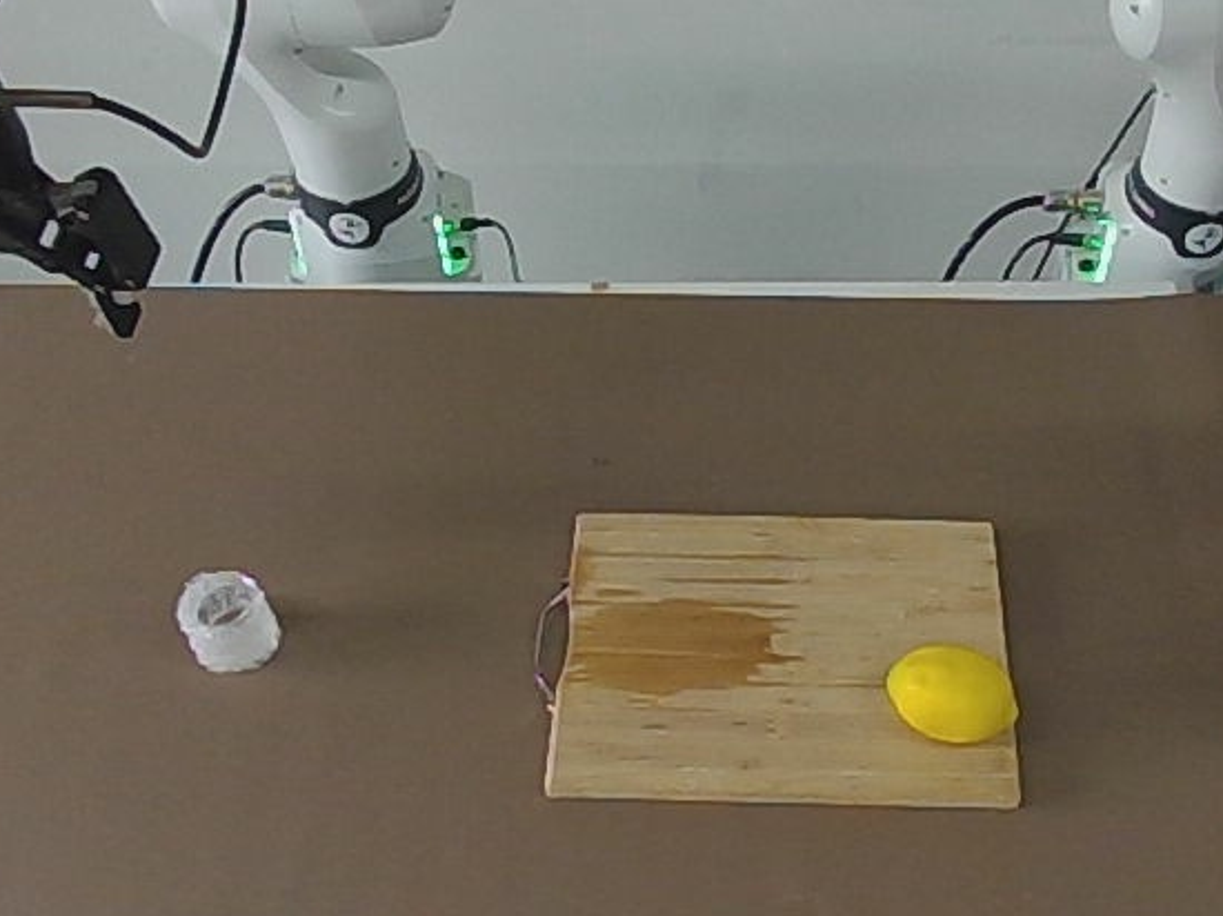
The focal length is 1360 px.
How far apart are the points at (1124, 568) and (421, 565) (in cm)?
55.3
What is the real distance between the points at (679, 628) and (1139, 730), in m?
0.34
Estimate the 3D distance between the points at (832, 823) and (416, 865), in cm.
28.5
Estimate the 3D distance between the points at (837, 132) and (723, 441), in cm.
86.6
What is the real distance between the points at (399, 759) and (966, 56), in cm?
124.0
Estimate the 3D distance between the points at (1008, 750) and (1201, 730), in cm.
15.0
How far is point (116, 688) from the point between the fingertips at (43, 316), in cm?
35.9
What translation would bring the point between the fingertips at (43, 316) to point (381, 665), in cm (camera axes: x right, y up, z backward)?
10.5, -21.2, -28.3
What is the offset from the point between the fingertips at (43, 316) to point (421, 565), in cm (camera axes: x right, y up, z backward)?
12.2, -13.8, -33.8
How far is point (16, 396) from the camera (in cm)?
116.8
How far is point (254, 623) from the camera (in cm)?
99.3
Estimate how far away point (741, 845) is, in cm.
93.3
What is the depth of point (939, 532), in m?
1.07
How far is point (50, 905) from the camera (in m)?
0.90
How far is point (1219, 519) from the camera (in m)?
1.10
